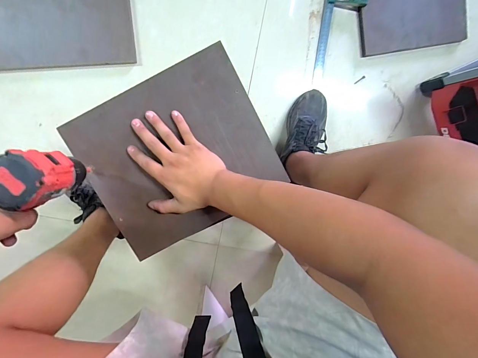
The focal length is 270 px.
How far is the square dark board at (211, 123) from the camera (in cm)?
44.5
